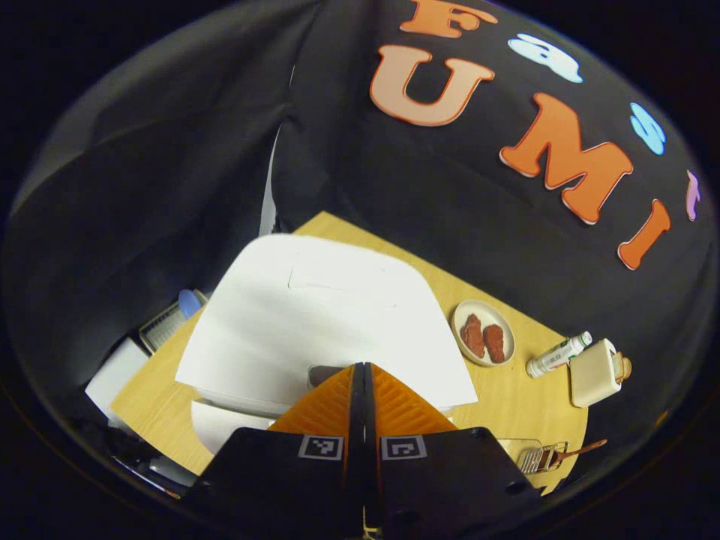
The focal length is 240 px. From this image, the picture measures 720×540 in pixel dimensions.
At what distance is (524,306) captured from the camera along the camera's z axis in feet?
2.129

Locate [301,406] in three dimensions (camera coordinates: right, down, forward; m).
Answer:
(-0.028, 0.074, 0.096)

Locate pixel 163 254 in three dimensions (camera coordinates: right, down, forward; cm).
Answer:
(-63.7, -6.0, 58.8)

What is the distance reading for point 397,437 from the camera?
66mm

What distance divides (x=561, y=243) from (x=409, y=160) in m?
0.504

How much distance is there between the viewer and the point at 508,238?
1.880 feet

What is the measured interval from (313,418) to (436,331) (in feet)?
0.558

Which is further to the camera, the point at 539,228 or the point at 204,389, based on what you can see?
the point at 539,228

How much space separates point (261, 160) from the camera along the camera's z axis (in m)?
0.753

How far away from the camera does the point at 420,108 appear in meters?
0.488

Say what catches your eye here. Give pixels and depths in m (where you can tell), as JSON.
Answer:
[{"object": "white rice cooker", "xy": [323, 323], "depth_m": 0.199}, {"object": "button", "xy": [325, 373]}]

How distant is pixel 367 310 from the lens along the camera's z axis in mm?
228

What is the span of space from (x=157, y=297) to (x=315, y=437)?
958 millimetres

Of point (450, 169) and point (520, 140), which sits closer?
point (520, 140)

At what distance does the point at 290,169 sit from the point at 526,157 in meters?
0.776

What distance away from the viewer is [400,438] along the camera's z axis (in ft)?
0.214

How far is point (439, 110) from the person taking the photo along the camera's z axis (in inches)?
18.44

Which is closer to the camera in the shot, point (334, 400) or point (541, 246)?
point (334, 400)
